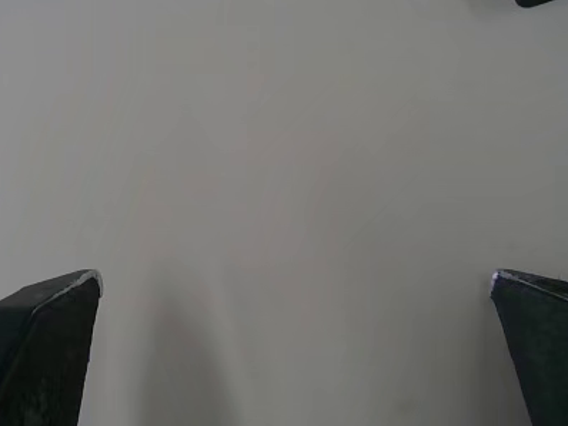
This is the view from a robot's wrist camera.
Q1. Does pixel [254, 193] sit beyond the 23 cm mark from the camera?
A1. no

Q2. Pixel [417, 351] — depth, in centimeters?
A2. Approximately 11.0 cm.

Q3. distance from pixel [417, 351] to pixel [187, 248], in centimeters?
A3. It comes to 5.7 cm.

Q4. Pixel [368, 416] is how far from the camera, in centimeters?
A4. Roughly 10.8 cm from the viewpoint.

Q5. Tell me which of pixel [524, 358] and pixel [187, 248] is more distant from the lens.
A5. Pixel [187, 248], by depth.

